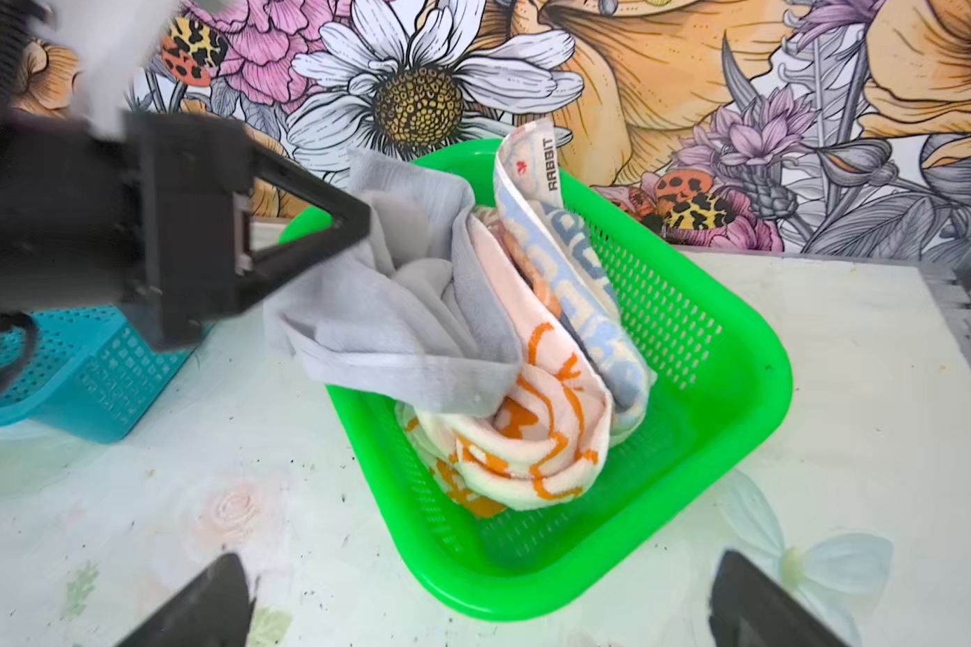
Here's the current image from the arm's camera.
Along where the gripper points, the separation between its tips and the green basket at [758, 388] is 17.2 centimetres.
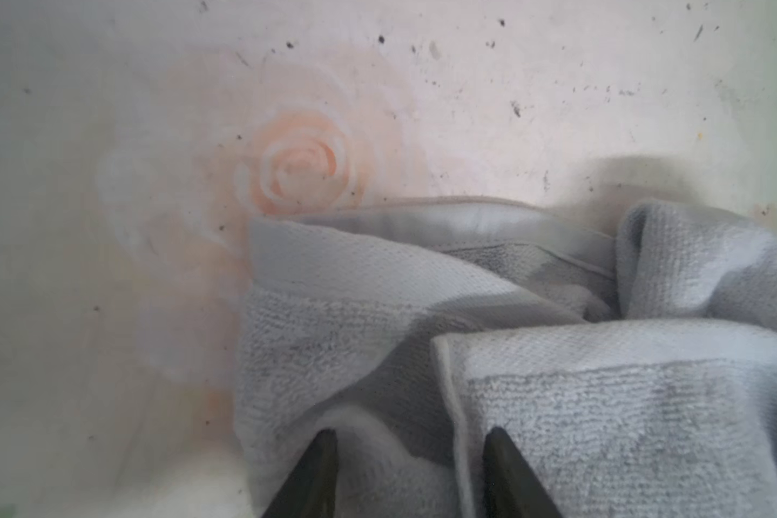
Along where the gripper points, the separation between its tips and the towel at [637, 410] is 1.3 centimetres.
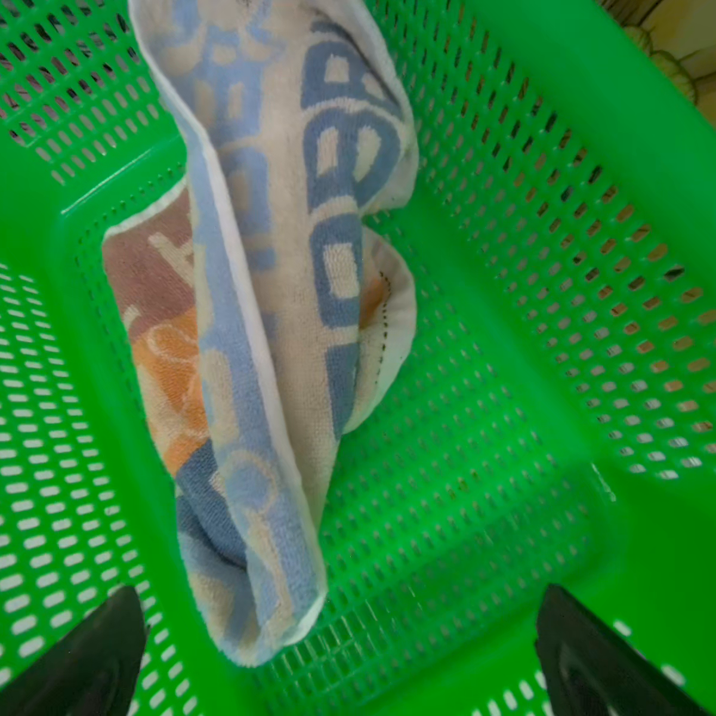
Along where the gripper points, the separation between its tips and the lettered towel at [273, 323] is 7.8 centimetres.
